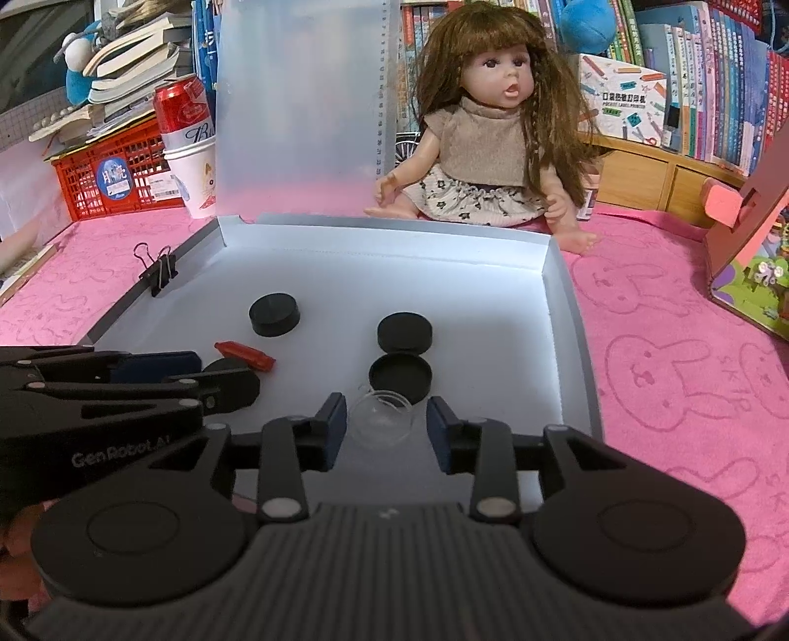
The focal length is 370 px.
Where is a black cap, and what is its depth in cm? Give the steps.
Position in the image: (275, 314)
Endpoints: (251, 322), (298, 307)
Size in the image = √((298 - 251)² + (322 - 307)²) = 49 px
Actual size ≈ 3.2 cm
Depth = focal length × actual size / size in the image = 370 × 3.2 / 49 = 24.2 cm
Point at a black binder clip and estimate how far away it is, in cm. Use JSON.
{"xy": [160, 270], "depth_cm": 24.8}
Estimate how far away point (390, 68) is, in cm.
30.9
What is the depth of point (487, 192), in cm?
34.0
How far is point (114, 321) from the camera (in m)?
0.21
